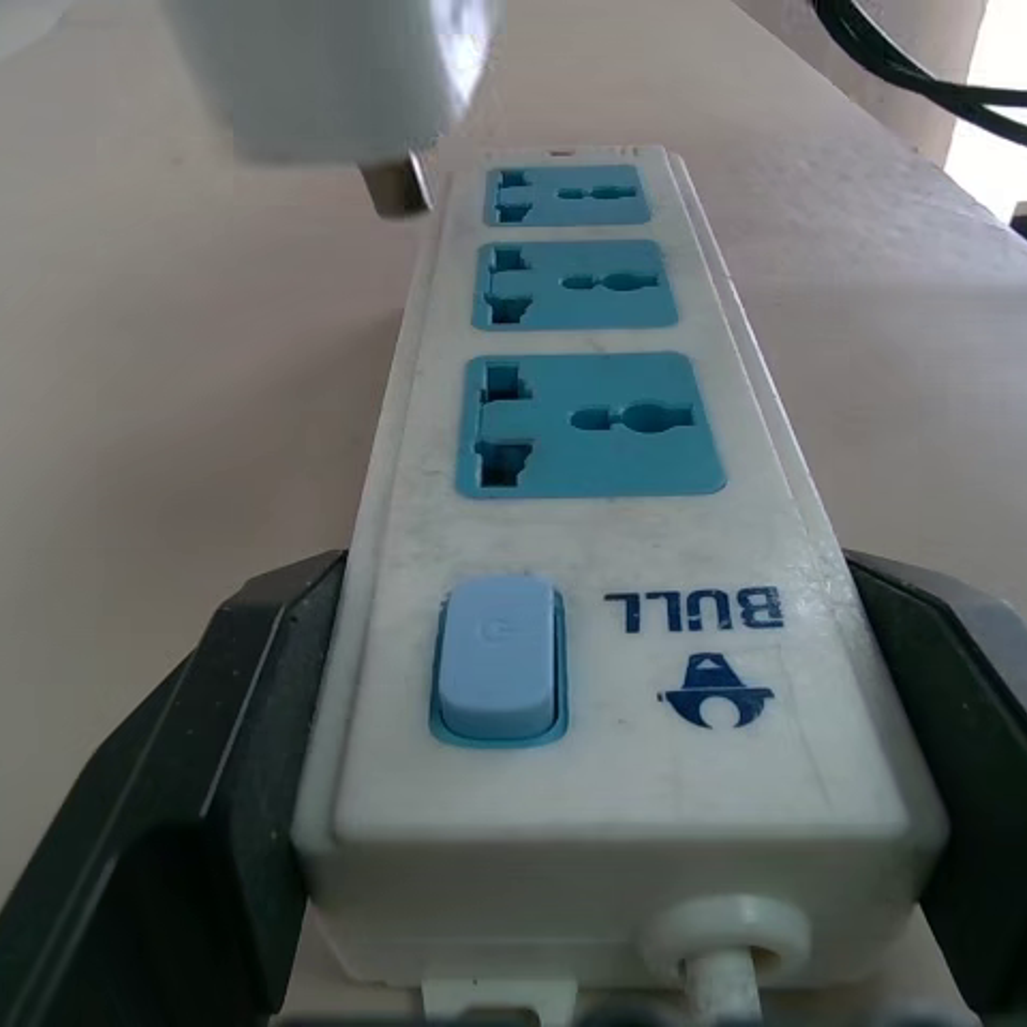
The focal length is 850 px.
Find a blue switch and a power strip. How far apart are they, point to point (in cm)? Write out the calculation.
Blue switch: at (499, 668), depth ~ 7.7 cm
Power strip: at (615, 758), depth ~ 7.3 cm
Offset in the image plane ~ 1.2 cm
Depth offset = 7.7 - 7.3 = 0.4 cm
Straight-line distance = sqrt(offset in the image plane**2 + depth offset**2) = sqrt(1.2**2 + 0.4**2) = 1.3 cm
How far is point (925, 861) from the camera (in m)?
0.068
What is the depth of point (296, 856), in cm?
7.0
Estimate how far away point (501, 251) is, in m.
0.158
